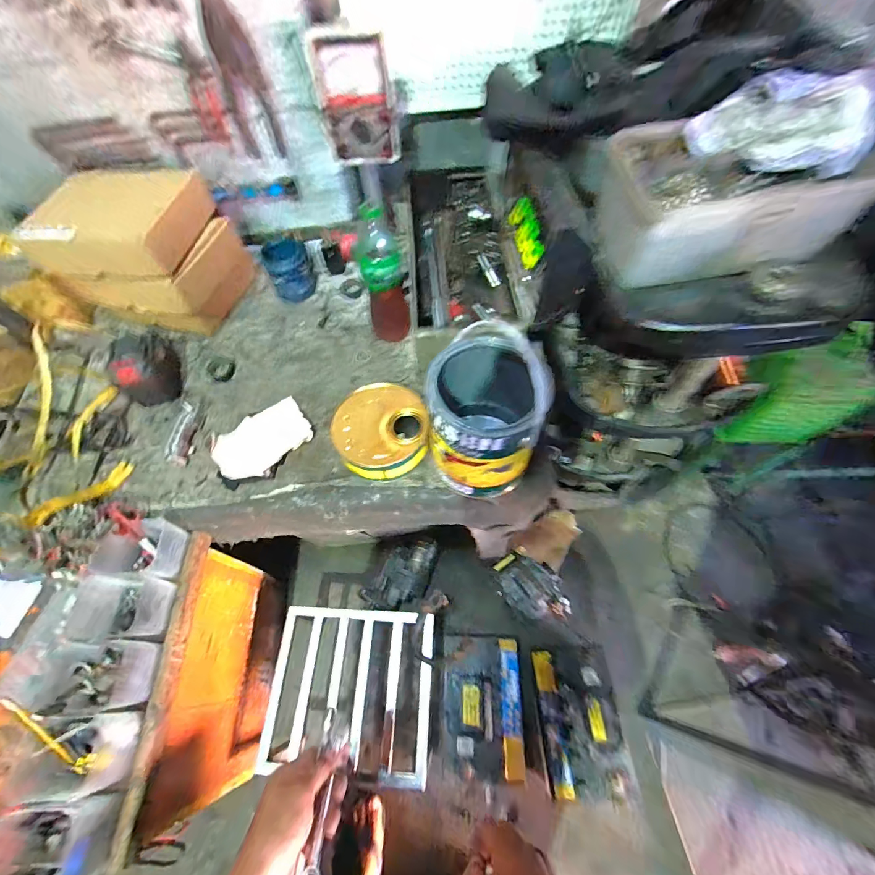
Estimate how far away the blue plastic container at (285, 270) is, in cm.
87.8
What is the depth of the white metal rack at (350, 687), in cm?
82.8
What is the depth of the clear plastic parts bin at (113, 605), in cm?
62.6
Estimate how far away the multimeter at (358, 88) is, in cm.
65.2
